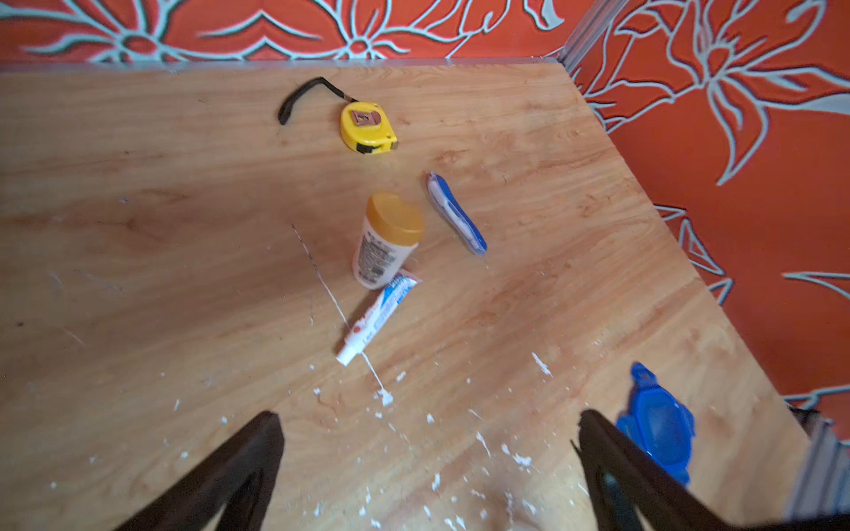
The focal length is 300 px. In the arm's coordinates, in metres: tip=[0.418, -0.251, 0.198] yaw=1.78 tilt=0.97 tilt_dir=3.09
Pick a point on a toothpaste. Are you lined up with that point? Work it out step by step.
Toothpaste: pixel (396, 290)
Spot straight below the gripper: (355, 418)
Gap right in the picture ≈ 0.026 m
Gap up in the picture ≈ 0.102 m
Picture right, in the arm's axes = (cos(yaw), sin(yaw)) = (cos(1.78), sin(1.78)) = (-0.208, 0.978)
Picture up, in the arm's axes = (-sin(yaw), cos(yaw)) = (-0.978, -0.208)
Move = gap right × picture right + gap up × picture up = 0.026 × (-0.208, 0.978) + 0.102 × (-0.978, -0.208) = (-0.105, 0.004) m
Goal = tip + move = (0.418, -0.251) + (-0.105, 0.004) = (0.313, -0.247) m
Distance to move = √((-0.105)² + 0.004²) = 0.105 m
Lined up (within 0.02 m)? 0.105 ≥ 0.02, so no
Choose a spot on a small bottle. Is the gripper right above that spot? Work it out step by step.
Small bottle: pixel (394, 224)
Spot straight below the gripper: (355, 418)
Gap right in the picture ≈ -0.002 m
Gap up in the picture ≈ 0.106 m
Picture right, in the arm's axes = (cos(yaw), sin(yaw)) = (cos(1.78), sin(1.78)) = (-0.208, 0.978)
Picture up, in the arm's axes = (-sin(yaw), cos(yaw)) = (-0.978, -0.208)
Move = gap right × picture right + gap up × picture up = -0.002 × (-0.208, 0.978) + 0.106 × (-0.978, -0.208) = (-0.103, -0.024) m
Goal = tip + move = (0.418, -0.251) + (-0.103, -0.024) = (0.315, -0.275) m
Distance to move = √((-0.103)² + (-0.024)²) = 0.106 m
Lined up (within 0.02 m)? 0.106 ≥ 0.02, so no
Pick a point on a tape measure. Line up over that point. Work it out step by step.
Tape measure: pixel (367, 133)
Spot straight below the gripper: (355, 418)
Gap right in the picture ≈ -0.018 m (as if seen from straight overhead; perspective puts the point's pixel right of the landing spot)
Gap up in the picture ≈ 0.265 m
Picture right, in the arm's axes = (cos(yaw), sin(yaw)) = (cos(1.78), sin(1.78)) = (-0.208, 0.978)
Picture up, in the arm's axes = (-sin(yaw), cos(yaw)) = (-0.978, -0.208)
Move = gap right × picture right + gap up × picture up = -0.018 × (-0.208, 0.978) + 0.265 × (-0.978, -0.208) = (-0.255, -0.073) m
Goal = tip + move = (0.418, -0.251) + (-0.255, -0.073) = (0.163, -0.324) m
Distance to move = √((-0.255)² + (-0.073)²) = 0.265 m
Lined up already (within 0.02 m)? 0.265 ≥ 0.02, so no
